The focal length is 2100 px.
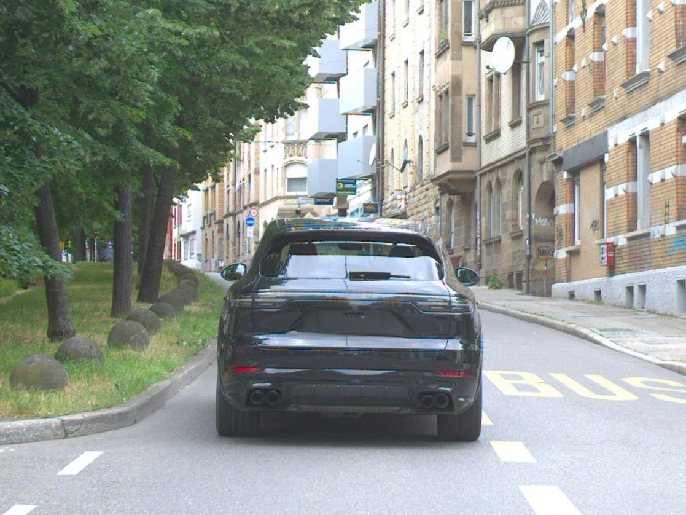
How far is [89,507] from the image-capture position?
11579mm

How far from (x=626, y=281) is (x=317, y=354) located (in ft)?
105

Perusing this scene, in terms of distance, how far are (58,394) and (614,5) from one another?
33334 millimetres

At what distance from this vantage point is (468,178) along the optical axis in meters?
66.3

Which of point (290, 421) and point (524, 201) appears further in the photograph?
point (524, 201)

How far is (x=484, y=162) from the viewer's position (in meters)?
65.7

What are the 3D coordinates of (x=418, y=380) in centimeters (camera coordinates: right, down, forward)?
(52, 84, 1448)

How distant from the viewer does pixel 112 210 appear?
3123cm

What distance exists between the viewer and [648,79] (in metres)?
43.3

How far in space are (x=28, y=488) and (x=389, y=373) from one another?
9.78ft

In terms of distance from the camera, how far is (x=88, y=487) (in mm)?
12595

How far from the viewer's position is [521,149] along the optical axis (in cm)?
6106

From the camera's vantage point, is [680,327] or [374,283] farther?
[680,327]

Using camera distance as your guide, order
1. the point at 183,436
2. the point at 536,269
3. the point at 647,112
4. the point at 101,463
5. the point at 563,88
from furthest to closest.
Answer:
the point at 536,269, the point at 563,88, the point at 647,112, the point at 183,436, the point at 101,463

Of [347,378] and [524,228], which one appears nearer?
[347,378]

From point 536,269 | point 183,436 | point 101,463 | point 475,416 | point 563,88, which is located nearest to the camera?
point 101,463

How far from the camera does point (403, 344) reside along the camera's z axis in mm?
14592

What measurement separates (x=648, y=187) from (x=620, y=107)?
10.9 ft

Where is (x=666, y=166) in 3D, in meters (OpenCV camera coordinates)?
(6.62, -1.86, 42.97)

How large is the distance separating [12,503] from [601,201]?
129 ft

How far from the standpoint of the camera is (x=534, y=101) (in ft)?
195

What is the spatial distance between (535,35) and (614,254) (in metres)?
10.7

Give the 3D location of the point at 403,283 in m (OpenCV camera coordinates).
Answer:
(0.42, 0.17, 14.62)
